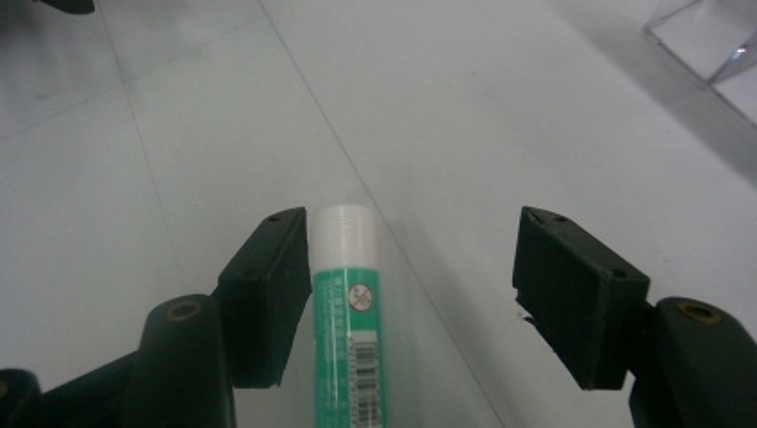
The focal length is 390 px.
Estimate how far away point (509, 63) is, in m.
0.194
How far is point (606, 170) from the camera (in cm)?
16.7
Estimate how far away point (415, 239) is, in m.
0.166
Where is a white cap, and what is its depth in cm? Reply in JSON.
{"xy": [343, 229], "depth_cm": 14.5}
